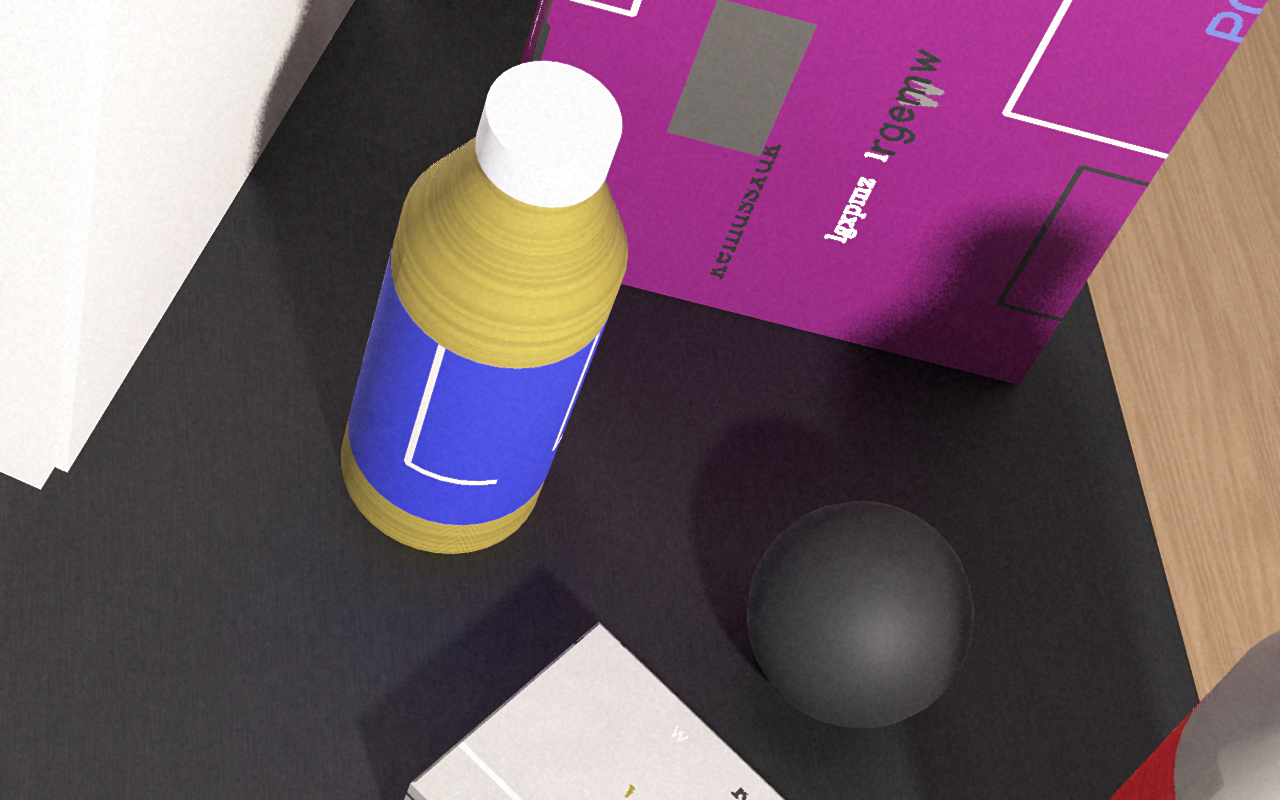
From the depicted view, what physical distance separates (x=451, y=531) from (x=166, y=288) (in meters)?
0.099

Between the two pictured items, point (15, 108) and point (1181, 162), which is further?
point (1181, 162)

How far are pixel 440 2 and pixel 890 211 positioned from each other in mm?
165

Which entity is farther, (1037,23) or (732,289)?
(732,289)

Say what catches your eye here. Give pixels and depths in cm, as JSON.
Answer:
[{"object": "ball", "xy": [860, 614], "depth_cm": 61.4}]

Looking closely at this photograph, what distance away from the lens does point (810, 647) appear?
2.028 feet

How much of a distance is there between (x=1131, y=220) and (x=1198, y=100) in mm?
1220

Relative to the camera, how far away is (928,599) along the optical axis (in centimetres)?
61.8

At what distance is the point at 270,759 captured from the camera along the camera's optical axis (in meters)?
0.615

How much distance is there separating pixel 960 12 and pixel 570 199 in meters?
0.118

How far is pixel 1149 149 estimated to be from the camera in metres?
0.641

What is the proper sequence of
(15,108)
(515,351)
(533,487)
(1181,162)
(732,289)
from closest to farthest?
1. (15,108)
2. (515,351)
3. (533,487)
4. (732,289)
5. (1181,162)

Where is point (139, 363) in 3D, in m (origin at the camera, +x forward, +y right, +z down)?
(0.666, -0.130, -0.009)

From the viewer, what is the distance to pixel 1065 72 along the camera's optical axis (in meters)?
0.623

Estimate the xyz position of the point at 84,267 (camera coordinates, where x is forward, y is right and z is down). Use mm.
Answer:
(572, -124, -30)

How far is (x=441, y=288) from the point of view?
1.877ft

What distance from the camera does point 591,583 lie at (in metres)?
0.662

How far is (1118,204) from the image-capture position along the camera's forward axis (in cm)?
66.0
